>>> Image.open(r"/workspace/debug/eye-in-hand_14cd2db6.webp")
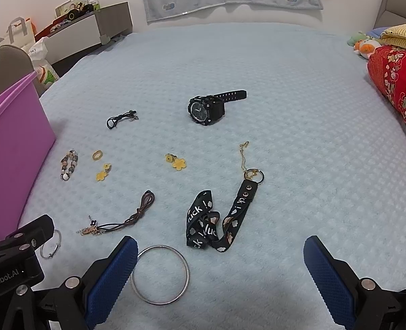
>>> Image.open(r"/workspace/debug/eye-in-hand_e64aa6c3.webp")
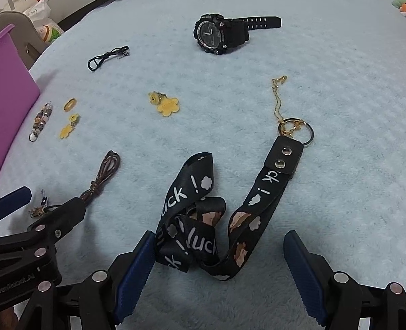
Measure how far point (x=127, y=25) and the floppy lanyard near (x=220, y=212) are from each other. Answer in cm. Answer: Estimated: 48.2 centimeters.
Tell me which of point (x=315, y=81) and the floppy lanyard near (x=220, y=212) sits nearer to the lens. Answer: The floppy lanyard near (x=220, y=212) is closer to the camera.
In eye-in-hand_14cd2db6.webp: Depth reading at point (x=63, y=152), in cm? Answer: 38.5 centimeters from the camera.
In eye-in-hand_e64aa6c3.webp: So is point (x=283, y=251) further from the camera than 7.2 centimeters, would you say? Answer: yes
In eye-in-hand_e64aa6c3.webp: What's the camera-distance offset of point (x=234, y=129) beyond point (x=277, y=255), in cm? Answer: That's about 5.2 centimeters.
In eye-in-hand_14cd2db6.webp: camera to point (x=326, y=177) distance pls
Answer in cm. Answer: 27.3 centimeters.
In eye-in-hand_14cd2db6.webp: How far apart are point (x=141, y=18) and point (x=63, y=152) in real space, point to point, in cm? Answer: Roughly 122.2 centimeters in a straight line.
